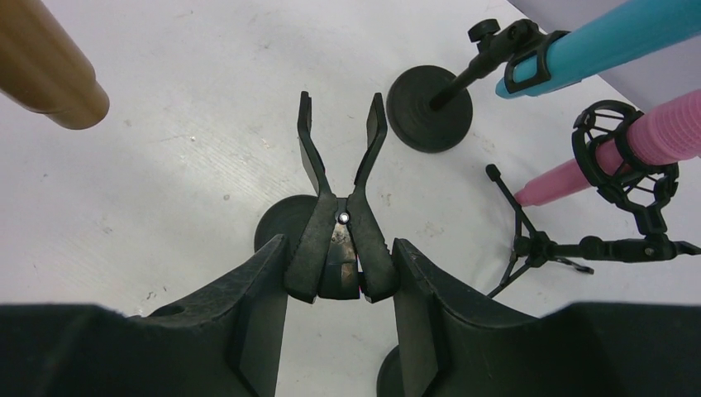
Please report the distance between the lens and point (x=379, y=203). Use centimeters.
It's about 44 centimeters away.
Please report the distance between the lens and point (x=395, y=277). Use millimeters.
I'd say 124 millimeters.
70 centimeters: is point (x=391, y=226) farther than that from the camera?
No
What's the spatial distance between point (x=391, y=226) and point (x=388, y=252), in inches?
It comes to 12 inches.
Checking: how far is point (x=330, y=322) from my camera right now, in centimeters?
Close to 41 centimeters.
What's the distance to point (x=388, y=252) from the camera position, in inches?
The camera is 5 inches from point (x=388, y=252).
